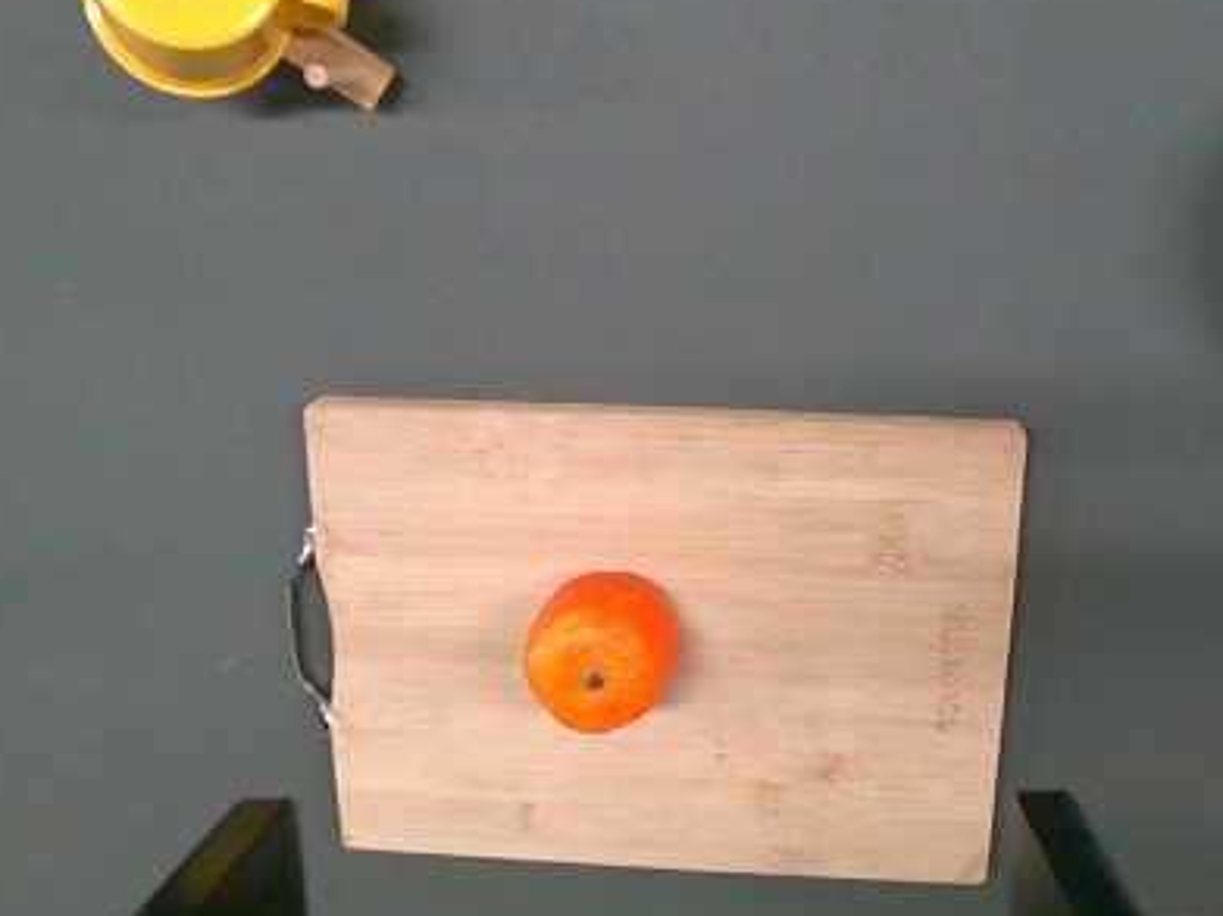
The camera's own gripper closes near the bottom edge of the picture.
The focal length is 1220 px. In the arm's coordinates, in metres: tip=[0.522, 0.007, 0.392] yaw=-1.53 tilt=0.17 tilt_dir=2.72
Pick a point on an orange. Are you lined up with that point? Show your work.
Orange: at (598, 654)
Where the gripper would land: (781, 340)
Gap right in the image ≈ -0.079 m
Gap up in the image ≈ -0.126 m
Image right, in the arm's axes = (cos(yaw), sin(yaw)) = (cos(-1.53), sin(-1.53)) = (0.041, -0.999)
Image up, in the arm's axes = (-sin(yaw), cos(yaw)) = (0.999, 0.041)
Move = gap right * image right + gap up * image up = -0.079 * (0.041, -0.999) + (-0.126) * (0.999, 0.041) = (-0.129, 0.074) m
Goal = tip + move = (0.522, 0.007) + (-0.129, 0.074) = (0.393, 0.081) m
Distance to move = sqrt((-0.129)^2 + 0.074^2) = 0.149 m
Lined up (within 0.02 m)? 0.149 >= 0.02, so no
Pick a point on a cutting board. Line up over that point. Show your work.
Cutting board: at (830, 551)
Where the gripper would land: (781, 340)
Gap right in the image ≈ 0.021 m
Gap up in the image ≈ -0.098 m
Image right, in the arm's axes = (cos(yaw), sin(yaw)) = (cos(-1.53), sin(-1.53)) = (0.041, -0.999)
Image up, in the arm's axes = (-sin(yaw), cos(yaw)) = (0.999, 0.041)
Move = gap right * image right + gap up * image up = 0.021 * (0.041, -0.999) + (-0.098) * (0.999, 0.041) = (-0.097, -0.025) m
Goal = tip + move = (0.522, 0.007) + (-0.097, -0.025) = (0.425, -0.018) m
Distance to move = sqrt((-0.097)^2 + (-0.025)^2) = 0.100 m
Already lined up (within 0.02 m)? 0.100 >= 0.02, so no
